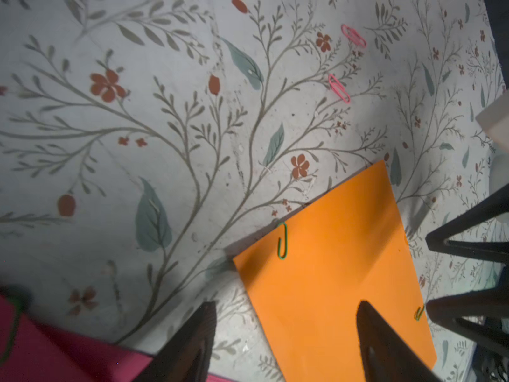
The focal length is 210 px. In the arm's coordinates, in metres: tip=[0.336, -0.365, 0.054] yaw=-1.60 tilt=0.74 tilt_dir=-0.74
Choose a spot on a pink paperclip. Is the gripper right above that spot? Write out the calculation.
Pink paperclip: at (336, 85)
Where the gripper would land: (252, 285)
Gap right in the image ≈ 0.066 m
Gap up in the image ≈ 0.130 m
Image right, in the arm's axes = (cos(yaw), sin(yaw)) = (cos(-1.60), sin(-1.60)) = (-0.029, -1.000)
Image up, in the arm's axes = (-sin(yaw), cos(yaw)) = (1.000, -0.029)
Move = gap right × image right + gap up × image up = 0.066 × (-0.029, -1.000) + 0.130 × (1.000, -0.029) = (0.128, -0.070) m
Target = tip + move = (0.336, -0.365) + (0.128, -0.070) = (0.464, -0.435) m
Distance to move = √(0.128² + (-0.070)²) = 0.146 m
Lined up (within 0.02 m)? 0.146 ≥ 0.02, so no
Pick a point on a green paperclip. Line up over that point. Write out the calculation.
Green paperclip: at (282, 258)
Where the gripper would land: (252, 285)
Gap right in the image ≈ 0.021 m
Gap up in the image ≈ 0.013 m
Image right, in the arm's axes = (cos(yaw), sin(yaw)) = (cos(-1.60), sin(-1.60)) = (-0.029, -1.000)
Image up, in the arm's axes = (-sin(yaw), cos(yaw)) = (1.000, -0.029)
Move = gap right × image right + gap up × image up = 0.021 × (-0.029, -1.000) + 0.013 × (1.000, -0.029) = (0.012, -0.021) m
Target = tip + move = (0.336, -0.365) + (0.012, -0.021) = (0.348, -0.386) m
Distance to move = √(0.012² + (-0.021)²) = 0.024 m
Lined up before the move (within 0.02 m)? 0.024 ≥ 0.02, so no
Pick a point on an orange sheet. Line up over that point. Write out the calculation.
Orange sheet: at (346, 263)
Where the gripper would land: (252, 285)
Gap right in the image ≈ 0.078 m
Gap up in the image ≈ 0.002 m
Image right, in the arm's axes = (cos(yaw), sin(yaw)) = (cos(-1.60), sin(-1.60)) = (-0.029, -1.000)
Image up, in the arm's axes = (-sin(yaw), cos(yaw)) = (1.000, -0.029)
Move = gap right × image right + gap up × image up = 0.078 × (-0.029, -1.000) + 0.002 × (1.000, -0.029) = (0.000, -0.078) m
Target = tip + move = (0.336, -0.365) + (0.000, -0.078) = (0.336, -0.443) m
Distance to move = √(0.000² + (-0.078)²) = 0.078 m
Lined up before the move (within 0.02 m)? 0.078 ≥ 0.02, so no
